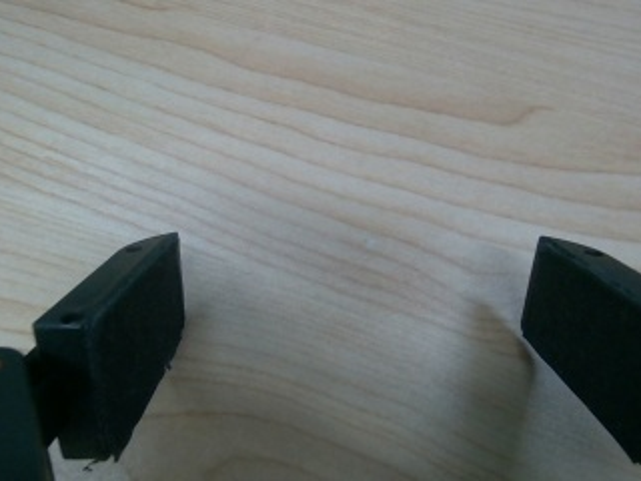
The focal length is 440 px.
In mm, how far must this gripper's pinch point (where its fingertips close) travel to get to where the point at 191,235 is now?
41

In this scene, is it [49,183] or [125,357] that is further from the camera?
[49,183]

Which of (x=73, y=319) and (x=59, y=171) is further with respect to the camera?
(x=59, y=171)

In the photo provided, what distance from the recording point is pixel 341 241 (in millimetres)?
115

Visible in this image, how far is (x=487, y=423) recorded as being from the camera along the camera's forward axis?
0.095m

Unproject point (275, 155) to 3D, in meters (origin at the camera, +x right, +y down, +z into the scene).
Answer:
(-0.013, -0.025, 0.127)

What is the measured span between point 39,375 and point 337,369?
2.35 inches

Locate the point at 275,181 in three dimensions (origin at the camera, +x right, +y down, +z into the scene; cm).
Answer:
(-1.3, -1.7, 12.3)

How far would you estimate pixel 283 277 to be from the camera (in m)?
0.109

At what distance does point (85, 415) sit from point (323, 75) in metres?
0.120

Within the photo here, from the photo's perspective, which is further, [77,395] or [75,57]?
[75,57]

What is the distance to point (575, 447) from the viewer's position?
9.4cm

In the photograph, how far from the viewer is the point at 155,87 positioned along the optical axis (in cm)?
13.7

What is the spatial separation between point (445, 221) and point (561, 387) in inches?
1.90

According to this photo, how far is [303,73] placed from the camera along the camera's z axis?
0.144 metres

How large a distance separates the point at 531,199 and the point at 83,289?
114mm

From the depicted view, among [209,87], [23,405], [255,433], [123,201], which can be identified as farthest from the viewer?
[209,87]

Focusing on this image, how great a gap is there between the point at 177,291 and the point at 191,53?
0.094m

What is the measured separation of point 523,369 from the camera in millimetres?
101

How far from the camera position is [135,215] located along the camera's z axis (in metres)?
0.115

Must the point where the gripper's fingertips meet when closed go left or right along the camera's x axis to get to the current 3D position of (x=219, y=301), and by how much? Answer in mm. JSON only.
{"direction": "left", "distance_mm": 31}

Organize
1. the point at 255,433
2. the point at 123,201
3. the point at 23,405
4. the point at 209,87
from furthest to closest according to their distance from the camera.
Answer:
1. the point at 209,87
2. the point at 123,201
3. the point at 255,433
4. the point at 23,405

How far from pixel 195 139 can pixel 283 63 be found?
0.138ft

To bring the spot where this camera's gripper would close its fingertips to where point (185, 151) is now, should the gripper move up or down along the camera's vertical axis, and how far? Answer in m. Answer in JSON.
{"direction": "up", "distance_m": 0.035}

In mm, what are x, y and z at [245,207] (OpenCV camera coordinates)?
(-21, -9, 118)

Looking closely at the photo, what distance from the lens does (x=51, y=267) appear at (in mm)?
107

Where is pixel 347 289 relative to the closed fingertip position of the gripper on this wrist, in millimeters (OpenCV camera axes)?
(1, 4, -4)
